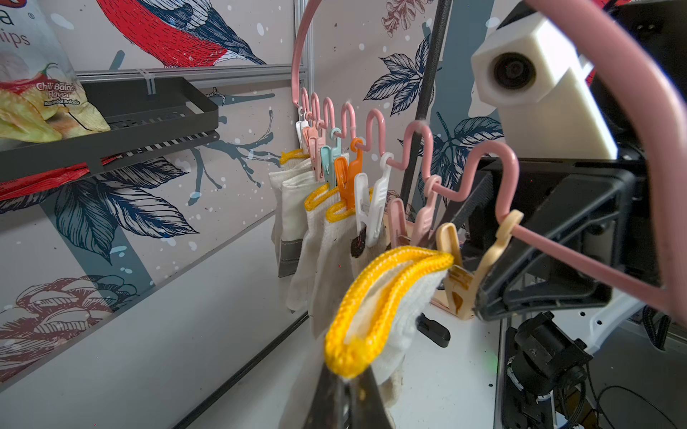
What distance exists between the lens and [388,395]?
0.147 m

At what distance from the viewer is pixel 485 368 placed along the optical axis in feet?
1.543

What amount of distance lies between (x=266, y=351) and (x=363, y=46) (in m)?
0.742

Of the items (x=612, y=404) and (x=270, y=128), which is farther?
(x=270, y=128)

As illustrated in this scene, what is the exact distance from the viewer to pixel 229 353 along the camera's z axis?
18.27 inches

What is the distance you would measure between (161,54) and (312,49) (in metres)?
0.420

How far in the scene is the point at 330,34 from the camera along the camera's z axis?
27.76 inches

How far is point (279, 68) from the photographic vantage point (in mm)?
686

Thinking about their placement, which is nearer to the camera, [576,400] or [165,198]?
[576,400]

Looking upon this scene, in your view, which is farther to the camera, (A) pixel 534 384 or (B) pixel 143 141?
(A) pixel 534 384

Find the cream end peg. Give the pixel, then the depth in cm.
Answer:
(456, 286), 11.8 cm

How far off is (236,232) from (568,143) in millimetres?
808

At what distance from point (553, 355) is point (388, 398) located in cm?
39.4

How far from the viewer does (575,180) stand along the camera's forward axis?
0.401 ft

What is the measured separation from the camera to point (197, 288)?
57.7 cm

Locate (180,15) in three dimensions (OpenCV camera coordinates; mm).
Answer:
(-333, -375, 495)

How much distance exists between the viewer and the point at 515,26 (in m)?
0.118

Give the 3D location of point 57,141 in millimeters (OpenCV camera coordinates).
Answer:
(-338, -76, 286)

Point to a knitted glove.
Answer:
(404, 307)
